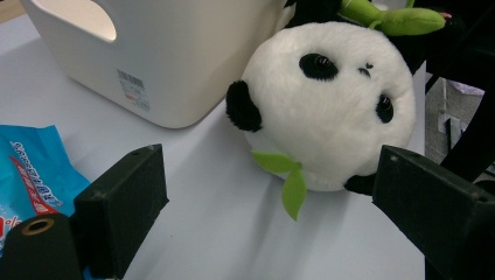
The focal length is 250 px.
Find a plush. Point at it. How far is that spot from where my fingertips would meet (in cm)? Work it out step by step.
Where the fingertips would meet: pixel (269, 157), depth ≈ 11.4 cm
Plush: pixel (320, 98), depth ≈ 15.4 cm
Forward = object depth − fingertip depth = 15.4 − 11.4 = 4.0 cm
Right of the fingertips ≈ 3.5 cm
Down from the fingertips ≈ -3.3 cm
Straight-line distance = √(forward² + right² + down²) = √(4.0² + 3.5² + (-3.3)²) = 6.3 cm
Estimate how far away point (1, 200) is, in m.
0.118
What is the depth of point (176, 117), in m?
0.210
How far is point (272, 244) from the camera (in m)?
0.190
